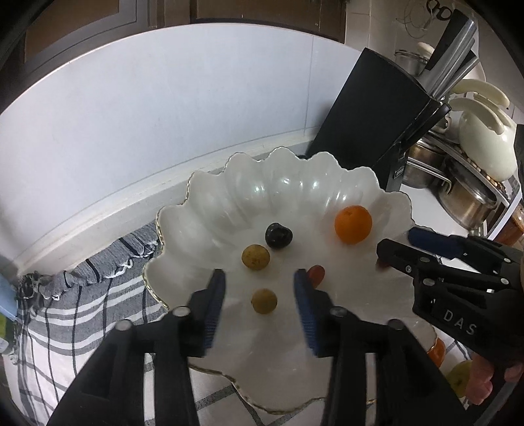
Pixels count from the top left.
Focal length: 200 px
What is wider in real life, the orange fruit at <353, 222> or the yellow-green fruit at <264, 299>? The orange fruit
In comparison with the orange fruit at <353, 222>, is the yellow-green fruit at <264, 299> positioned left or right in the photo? Left
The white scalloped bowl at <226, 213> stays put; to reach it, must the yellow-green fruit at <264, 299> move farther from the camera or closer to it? Farther
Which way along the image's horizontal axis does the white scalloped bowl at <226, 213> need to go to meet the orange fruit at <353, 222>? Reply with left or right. Right
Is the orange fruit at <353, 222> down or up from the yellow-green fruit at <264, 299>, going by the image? Up
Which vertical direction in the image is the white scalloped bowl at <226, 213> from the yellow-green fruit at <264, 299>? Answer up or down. Up
